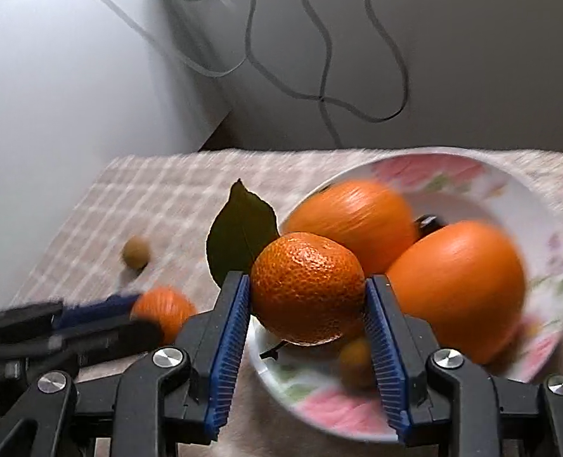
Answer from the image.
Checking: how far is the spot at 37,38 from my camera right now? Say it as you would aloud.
forty-three centimetres
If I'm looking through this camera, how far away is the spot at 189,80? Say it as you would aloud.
sixty-eight centimetres
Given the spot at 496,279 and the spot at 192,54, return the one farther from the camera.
the spot at 192,54
